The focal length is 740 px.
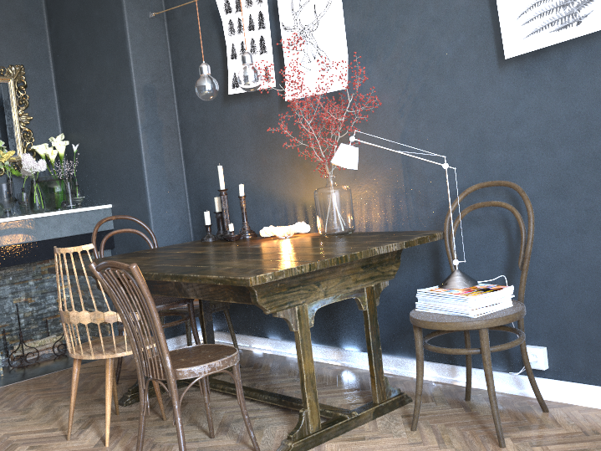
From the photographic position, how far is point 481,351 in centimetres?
268

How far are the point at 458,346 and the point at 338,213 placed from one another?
0.82 m

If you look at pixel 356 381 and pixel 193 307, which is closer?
pixel 356 381

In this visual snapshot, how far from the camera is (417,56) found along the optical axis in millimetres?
3364

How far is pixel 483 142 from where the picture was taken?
317 cm

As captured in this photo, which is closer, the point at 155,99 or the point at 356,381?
the point at 356,381

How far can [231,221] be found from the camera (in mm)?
4566

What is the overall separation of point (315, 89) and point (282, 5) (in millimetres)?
505

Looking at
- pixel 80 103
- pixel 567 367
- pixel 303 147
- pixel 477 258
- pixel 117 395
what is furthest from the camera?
pixel 80 103

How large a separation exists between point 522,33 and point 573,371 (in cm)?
136

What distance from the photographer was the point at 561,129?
291 cm

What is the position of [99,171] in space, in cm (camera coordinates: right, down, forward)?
(-139, -38, 510)

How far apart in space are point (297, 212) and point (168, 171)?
1.12 metres

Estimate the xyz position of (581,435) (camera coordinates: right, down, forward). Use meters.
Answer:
(1.00, 0.75, 2.68)

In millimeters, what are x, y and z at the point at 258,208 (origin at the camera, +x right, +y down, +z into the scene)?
(-246, -99, 4355)

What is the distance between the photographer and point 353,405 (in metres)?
3.29

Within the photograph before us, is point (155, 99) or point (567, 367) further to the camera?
point (155, 99)

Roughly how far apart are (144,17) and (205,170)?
105 cm

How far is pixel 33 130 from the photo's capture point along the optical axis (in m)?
5.31

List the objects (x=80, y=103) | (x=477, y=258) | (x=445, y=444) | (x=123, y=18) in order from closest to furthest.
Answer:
(x=445, y=444)
(x=477, y=258)
(x=123, y=18)
(x=80, y=103)

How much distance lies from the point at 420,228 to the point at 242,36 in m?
1.51

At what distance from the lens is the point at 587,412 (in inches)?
114

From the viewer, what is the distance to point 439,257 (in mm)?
3436
